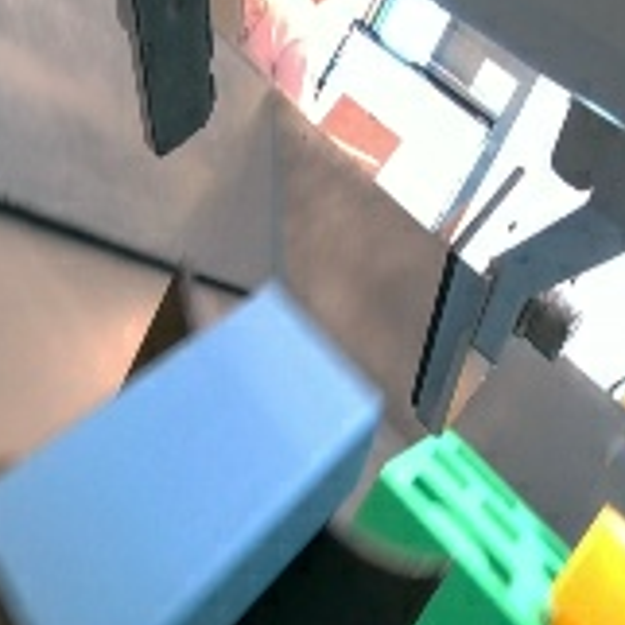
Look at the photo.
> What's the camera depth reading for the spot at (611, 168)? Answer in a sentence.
The spot at (611, 168) is at a depth of 9.7 cm.
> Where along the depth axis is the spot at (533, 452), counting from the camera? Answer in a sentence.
From the lens, the spot at (533, 452) is about 57.2 cm away.
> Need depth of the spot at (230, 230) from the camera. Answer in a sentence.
Relative to the camera, the spot at (230, 230) sits at a depth of 58.8 cm.
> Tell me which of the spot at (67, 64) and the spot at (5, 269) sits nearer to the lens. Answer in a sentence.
From the camera's viewpoint, the closer of the spot at (67, 64) and the spot at (5, 269) is the spot at (5, 269).
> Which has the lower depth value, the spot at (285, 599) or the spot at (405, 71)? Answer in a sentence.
Of the spot at (285, 599) and the spot at (405, 71), nearest the camera position is the spot at (285, 599).
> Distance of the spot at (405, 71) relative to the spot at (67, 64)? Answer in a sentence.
The distance separating the spot at (67, 64) and the spot at (405, 71) is roughly 235.2 cm.
